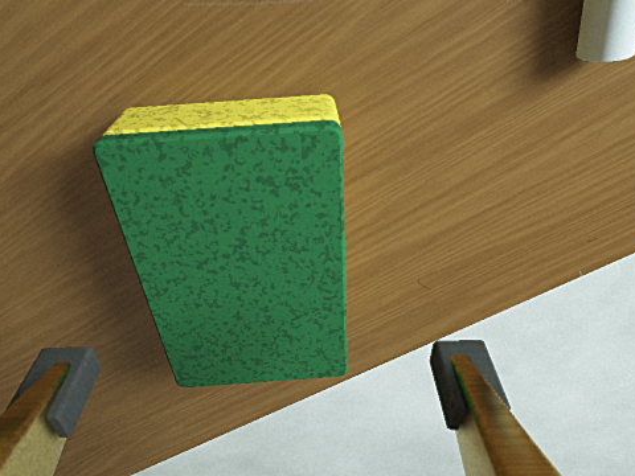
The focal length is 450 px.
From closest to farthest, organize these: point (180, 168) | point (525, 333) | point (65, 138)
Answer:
1. point (180, 168)
2. point (65, 138)
3. point (525, 333)

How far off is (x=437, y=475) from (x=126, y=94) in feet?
0.89

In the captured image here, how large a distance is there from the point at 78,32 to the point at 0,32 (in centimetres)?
2.1

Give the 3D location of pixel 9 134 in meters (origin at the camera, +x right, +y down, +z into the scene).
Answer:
(-0.096, -0.032, 0.141)

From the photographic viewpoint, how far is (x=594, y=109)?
14.6cm

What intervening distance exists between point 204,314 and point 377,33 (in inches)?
4.02

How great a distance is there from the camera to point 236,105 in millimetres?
133

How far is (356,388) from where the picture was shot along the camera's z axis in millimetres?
226

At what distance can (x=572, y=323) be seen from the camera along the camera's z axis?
0.677ft

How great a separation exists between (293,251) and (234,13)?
0.07 meters

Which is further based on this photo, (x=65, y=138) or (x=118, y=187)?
(x=65, y=138)

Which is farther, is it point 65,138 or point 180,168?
point 65,138

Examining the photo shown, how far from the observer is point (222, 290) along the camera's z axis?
0.14 meters

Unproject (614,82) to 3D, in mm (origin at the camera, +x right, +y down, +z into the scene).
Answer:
(92, -48, 141)

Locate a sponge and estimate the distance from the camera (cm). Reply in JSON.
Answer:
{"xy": [236, 234], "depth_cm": 13.3}

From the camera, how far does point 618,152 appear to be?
15.5 cm

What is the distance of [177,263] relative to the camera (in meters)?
0.14

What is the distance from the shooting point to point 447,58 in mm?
135
